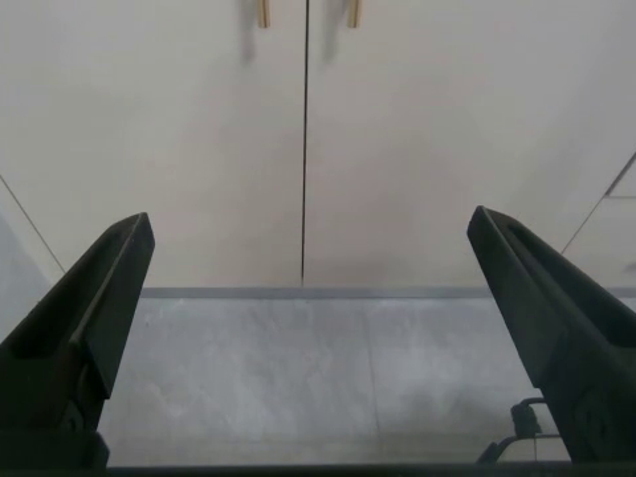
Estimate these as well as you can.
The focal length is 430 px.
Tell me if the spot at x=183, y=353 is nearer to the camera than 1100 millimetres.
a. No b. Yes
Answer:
b
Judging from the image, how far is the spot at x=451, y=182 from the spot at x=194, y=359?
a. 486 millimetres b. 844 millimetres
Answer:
a
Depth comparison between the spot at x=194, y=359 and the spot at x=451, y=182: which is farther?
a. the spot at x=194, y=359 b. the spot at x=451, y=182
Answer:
a
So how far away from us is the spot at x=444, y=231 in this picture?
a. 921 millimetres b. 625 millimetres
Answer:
b
